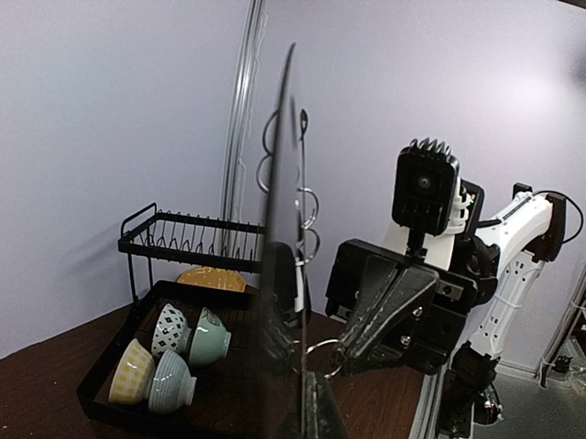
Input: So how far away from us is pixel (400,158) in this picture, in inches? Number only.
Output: 6.5
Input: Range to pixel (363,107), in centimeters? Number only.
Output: 71.3
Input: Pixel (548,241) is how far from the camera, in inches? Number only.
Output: 14.8
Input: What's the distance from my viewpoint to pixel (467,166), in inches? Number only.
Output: 24.6
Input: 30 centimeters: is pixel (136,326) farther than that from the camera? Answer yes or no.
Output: yes
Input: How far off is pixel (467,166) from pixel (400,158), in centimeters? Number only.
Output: 57.2
